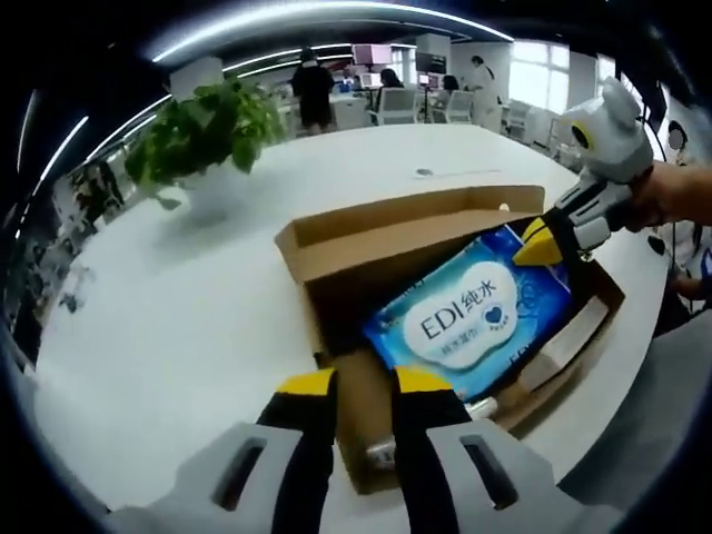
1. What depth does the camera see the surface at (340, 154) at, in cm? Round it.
66 centimeters
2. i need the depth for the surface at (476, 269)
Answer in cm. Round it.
19 centimeters
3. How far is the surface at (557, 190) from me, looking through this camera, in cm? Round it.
47 centimeters
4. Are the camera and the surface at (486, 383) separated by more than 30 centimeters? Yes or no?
no
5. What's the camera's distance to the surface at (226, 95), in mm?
278 millimeters
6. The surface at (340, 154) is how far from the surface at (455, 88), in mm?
2935 millimeters
